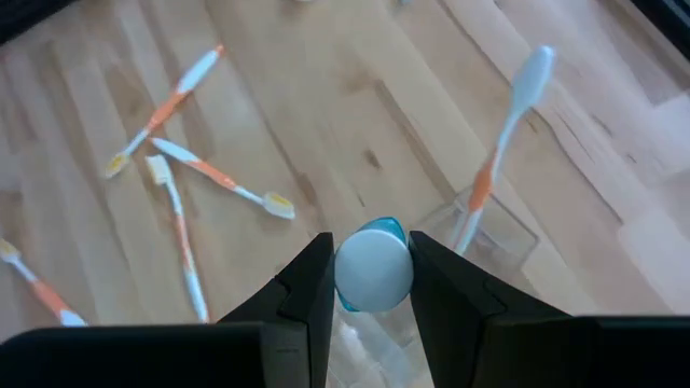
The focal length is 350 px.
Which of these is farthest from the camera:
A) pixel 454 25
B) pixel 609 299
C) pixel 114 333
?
pixel 454 25

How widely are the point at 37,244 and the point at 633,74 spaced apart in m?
0.60

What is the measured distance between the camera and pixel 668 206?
0.28 metres

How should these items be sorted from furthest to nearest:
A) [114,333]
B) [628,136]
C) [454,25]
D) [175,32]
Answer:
[175,32]
[454,25]
[628,136]
[114,333]

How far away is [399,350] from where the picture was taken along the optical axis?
28.9cm

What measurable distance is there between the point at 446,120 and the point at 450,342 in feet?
0.91

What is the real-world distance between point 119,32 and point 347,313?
1.355ft

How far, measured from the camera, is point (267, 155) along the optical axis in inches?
13.61

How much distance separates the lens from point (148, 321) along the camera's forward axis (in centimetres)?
33.0

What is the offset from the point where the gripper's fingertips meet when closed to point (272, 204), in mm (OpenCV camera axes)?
(-75, -7, 212)

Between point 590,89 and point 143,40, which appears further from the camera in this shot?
point 143,40

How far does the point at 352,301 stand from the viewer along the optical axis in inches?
3.71

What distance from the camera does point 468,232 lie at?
0.29 meters

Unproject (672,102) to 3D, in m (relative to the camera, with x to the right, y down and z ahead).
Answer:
(0.278, -0.075, 0.293)

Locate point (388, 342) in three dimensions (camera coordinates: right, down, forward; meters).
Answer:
(0.038, 0.125, 0.292)

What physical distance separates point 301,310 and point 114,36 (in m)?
0.48

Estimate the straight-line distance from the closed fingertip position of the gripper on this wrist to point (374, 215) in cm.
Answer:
20.8

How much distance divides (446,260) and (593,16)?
0.36 meters

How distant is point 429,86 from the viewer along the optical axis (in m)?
0.33

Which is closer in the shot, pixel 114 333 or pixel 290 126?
pixel 114 333

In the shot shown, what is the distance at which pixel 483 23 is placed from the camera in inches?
13.27

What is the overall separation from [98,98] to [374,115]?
316mm

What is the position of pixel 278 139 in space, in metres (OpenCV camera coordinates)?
(-0.064, -0.052, 0.348)

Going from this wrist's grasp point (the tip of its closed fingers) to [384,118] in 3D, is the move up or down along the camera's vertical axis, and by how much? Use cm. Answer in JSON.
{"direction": "up", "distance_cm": 8.9}

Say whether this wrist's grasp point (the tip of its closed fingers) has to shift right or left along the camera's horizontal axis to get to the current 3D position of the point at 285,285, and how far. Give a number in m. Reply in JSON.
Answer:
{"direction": "left", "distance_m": 0.022}

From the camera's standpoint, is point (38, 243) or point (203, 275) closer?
point (203, 275)

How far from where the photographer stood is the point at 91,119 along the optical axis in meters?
0.39
